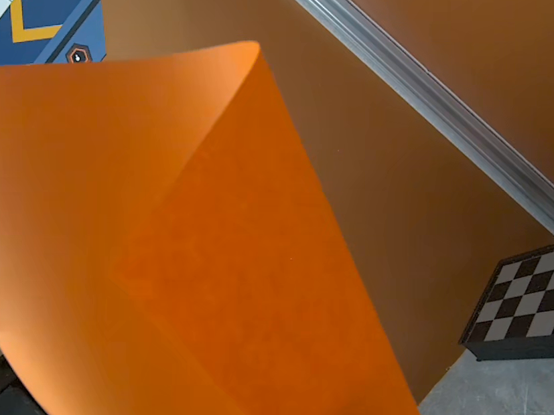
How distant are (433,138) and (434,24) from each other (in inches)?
7.92

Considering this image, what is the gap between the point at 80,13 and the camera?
767 millimetres

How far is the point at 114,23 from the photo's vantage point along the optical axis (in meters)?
0.77

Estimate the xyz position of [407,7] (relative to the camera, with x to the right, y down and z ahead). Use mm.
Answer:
(180, -261, 657)

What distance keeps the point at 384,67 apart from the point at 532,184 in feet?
0.98

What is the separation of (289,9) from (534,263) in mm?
535

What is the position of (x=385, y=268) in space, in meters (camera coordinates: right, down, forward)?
(0.182, 0.098, 0.787)

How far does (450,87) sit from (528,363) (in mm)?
397

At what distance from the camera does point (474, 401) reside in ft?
2.07

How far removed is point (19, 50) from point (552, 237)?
0.96 meters

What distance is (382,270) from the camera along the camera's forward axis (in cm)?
78.6

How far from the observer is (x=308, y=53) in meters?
0.79

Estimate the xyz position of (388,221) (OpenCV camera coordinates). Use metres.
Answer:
(0.187, 0.023, 0.788)

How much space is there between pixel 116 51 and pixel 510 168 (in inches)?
27.10

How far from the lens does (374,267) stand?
0.79 metres

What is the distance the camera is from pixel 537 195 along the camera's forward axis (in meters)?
0.77

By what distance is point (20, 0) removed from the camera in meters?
0.76

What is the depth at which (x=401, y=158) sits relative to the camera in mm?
791
